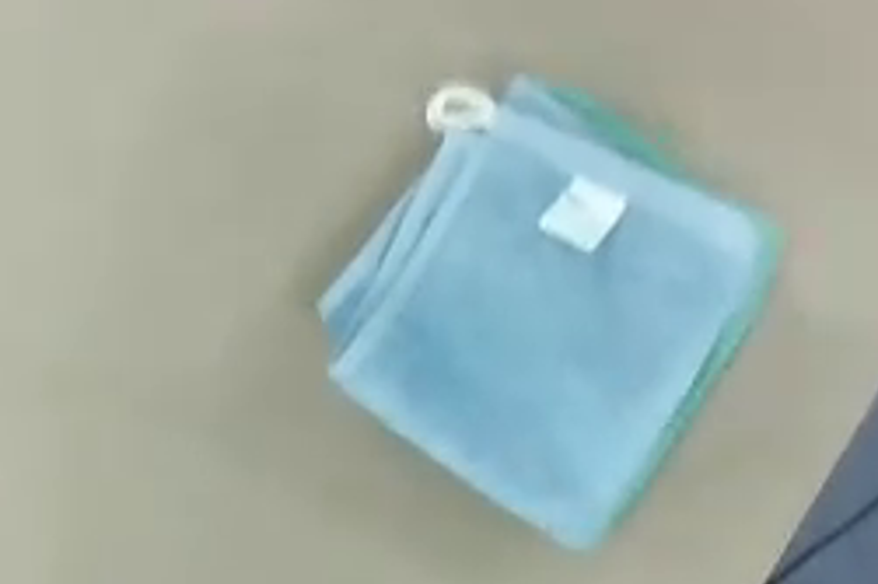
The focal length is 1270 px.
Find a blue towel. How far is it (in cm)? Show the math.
Position in the image: (536, 316)
Edge pixels: (396, 205), (697, 404)
Apparent size = sqrt((697 - 396)^2 + (404 - 205)^2) = 361 px
Physical size: about 18.5 cm
Distance = focal length * physical size / apparent size = 1270 * 18.5 / 361 = 65.1 cm
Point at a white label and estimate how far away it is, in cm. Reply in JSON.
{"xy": [582, 211], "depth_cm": 64.3}
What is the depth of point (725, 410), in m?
0.669
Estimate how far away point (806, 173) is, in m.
0.677
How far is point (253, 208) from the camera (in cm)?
66.1
